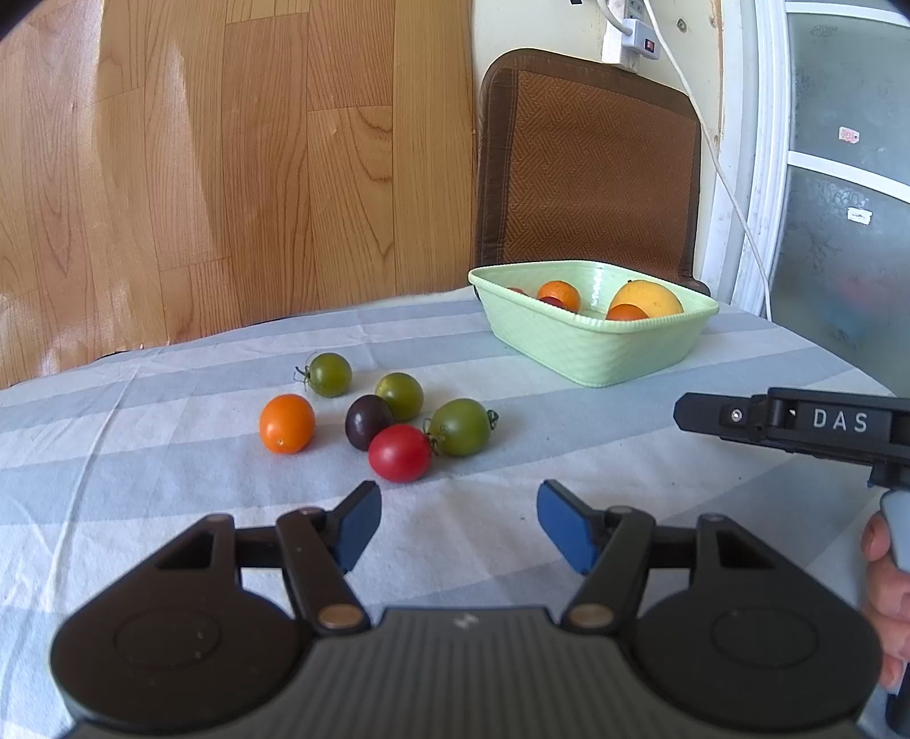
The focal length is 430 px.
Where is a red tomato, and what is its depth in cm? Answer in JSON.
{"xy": [399, 452], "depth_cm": 18.7}
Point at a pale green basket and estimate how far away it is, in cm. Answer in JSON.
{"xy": [589, 350], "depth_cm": 26.1}
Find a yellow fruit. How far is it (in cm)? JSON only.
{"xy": [642, 293], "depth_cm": 29.1}
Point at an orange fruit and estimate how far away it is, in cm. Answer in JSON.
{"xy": [285, 419], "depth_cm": 20.2}
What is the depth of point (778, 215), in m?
0.472
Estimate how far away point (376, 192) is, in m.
0.408
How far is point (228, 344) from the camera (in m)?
0.361
